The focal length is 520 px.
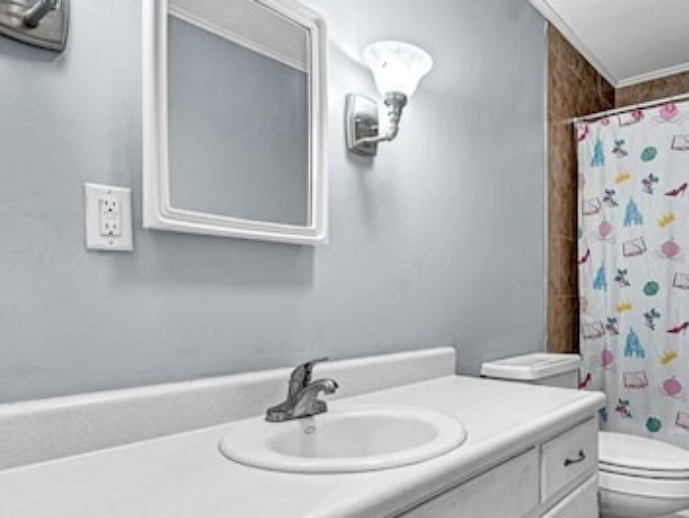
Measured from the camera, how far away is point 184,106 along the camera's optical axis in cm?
113

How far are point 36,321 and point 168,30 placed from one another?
23.2 inches

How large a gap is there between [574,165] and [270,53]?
1.76 metres

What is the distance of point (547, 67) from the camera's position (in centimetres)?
226

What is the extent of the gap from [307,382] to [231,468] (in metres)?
0.32

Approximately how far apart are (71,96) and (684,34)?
257 centimetres

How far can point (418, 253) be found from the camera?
1573 millimetres

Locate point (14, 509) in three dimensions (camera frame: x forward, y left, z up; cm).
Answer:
(69, 40, -31)

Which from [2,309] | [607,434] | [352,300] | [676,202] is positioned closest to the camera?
[2,309]

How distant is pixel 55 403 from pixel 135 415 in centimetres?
12

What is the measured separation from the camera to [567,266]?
92.5 inches

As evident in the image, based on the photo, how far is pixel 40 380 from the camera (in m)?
0.92

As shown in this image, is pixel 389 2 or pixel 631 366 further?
pixel 631 366

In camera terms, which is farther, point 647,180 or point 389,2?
point 647,180

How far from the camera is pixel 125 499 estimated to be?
70cm

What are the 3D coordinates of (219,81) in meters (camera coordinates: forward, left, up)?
(1.20, 0.24, 0.36)

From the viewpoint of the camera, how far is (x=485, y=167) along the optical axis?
73.4 inches

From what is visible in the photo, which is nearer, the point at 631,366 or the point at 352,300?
the point at 352,300

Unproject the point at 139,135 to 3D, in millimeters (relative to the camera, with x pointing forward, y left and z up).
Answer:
(1065, 361, 218)

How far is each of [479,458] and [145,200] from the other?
0.76 meters

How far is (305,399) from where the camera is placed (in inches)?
41.3

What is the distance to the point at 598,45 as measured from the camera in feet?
8.22

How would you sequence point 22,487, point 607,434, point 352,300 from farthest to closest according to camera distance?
point 607,434 → point 352,300 → point 22,487
